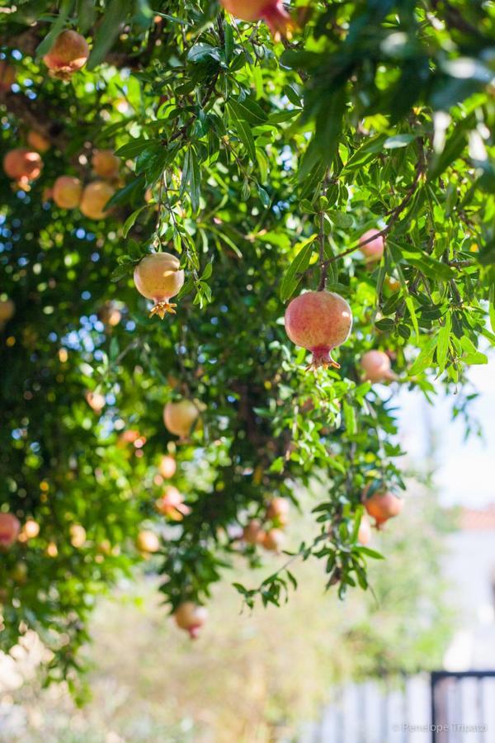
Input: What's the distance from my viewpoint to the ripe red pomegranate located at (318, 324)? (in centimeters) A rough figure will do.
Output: 145 centimeters.
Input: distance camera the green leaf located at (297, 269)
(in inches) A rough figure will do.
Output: 60 inches.
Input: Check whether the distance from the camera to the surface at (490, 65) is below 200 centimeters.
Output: Yep.
